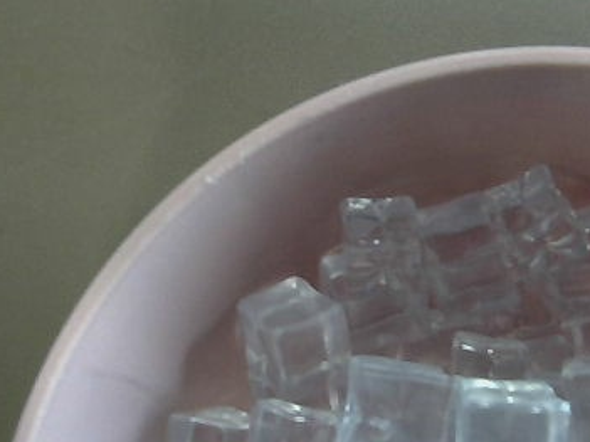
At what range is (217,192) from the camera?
146 mm

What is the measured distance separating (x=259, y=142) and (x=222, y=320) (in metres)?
0.07

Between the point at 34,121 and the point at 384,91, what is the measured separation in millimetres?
146

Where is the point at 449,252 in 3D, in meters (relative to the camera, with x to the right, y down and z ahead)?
(0.038, 0.008, 0.190)

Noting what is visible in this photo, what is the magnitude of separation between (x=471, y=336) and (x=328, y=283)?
0.04m

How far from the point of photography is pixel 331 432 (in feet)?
0.56

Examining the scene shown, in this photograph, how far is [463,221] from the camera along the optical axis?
0.619ft

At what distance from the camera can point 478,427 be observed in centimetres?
16.8

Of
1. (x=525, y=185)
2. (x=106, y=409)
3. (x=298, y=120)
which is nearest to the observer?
(x=298, y=120)

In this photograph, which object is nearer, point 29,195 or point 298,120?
point 298,120

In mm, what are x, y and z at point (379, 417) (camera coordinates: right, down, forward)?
(19, 43, 169)

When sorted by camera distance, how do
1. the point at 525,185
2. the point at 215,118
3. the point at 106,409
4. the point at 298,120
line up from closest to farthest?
the point at 298,120, the point at 106,409, the point at 525,185, the point at 215,118

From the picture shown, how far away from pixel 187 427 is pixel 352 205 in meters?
0.07

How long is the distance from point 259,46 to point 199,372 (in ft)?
0.35

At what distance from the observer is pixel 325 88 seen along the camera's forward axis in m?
0.24

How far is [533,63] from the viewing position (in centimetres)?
13.9

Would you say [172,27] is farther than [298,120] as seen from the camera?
Yes

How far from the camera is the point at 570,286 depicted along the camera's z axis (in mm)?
188

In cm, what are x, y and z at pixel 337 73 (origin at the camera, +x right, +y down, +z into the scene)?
(1.3, -4.6, 24.2)

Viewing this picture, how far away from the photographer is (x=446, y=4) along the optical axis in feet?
0.79

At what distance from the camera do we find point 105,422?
165 millimetres

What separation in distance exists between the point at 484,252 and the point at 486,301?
0.01m
